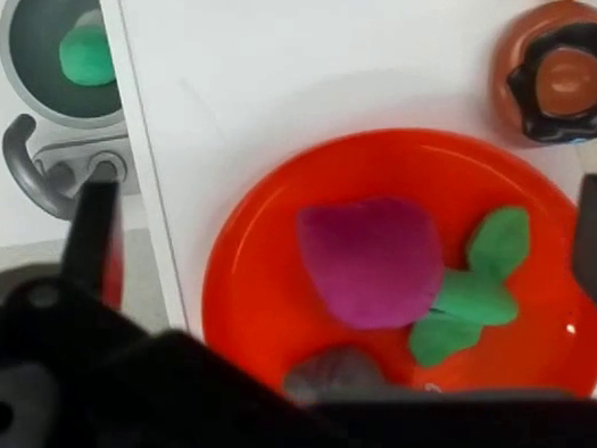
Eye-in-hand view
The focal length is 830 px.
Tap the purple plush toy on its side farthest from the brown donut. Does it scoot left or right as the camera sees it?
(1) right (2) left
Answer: (1) right
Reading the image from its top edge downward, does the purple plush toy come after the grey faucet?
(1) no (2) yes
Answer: (2) yes
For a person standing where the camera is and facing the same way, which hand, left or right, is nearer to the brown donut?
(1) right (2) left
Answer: (1) right
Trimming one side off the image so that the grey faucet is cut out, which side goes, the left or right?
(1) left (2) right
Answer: (1) left
